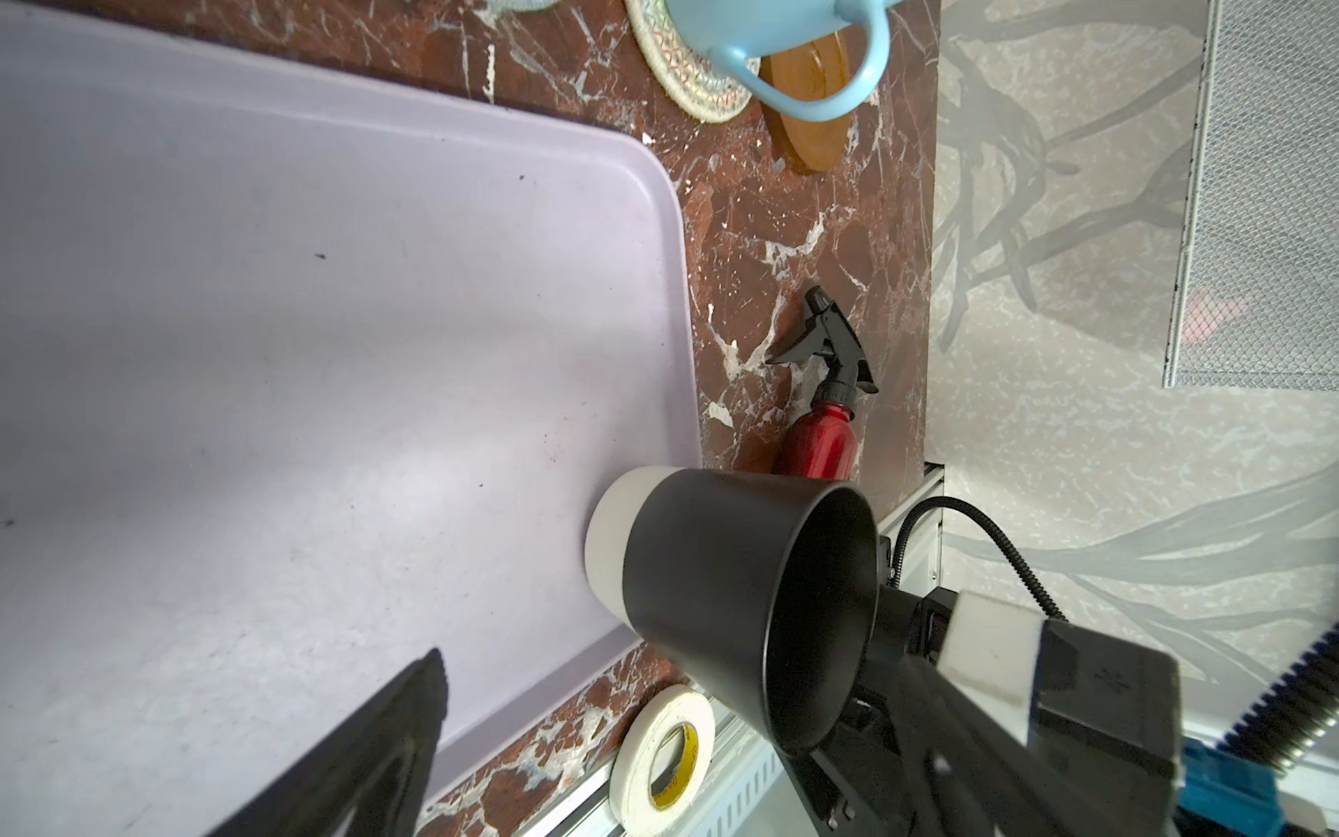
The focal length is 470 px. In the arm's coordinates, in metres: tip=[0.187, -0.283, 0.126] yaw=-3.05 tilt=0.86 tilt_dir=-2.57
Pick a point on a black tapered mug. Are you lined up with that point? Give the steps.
Black tapered mug: at (724, 579)
Spot straight below the gripper: (437, 542)
Gap right in the image ≈ 0.055 m
Gap up in the image ≈ -0.004 m
Image right, in the arm's axes = (cos(yaw), sin(yaw)) = (cos(-3.05), sin(-3.05)) = (-0.996, -0.091)
Image up, in the arm's axes = (-sin(yaw), cos(yaw)) = (0.091, -0.996)
Move = gap right × image right + gap up × image up = 0.055 × (-0.996, -0.091) + (-0.004) × (0.091, -0.996) = (-0.055, -0.001) m
Target = tip + move = (0.187, -0.283) + (-0.055, -0.001) = (0.132, -0.284) m
Distance to move = √((-0.055)² + (-0.001)²) = 0.055 m
Lined up (within 0.02 m)? 0.055 ≥ 0.02, so no
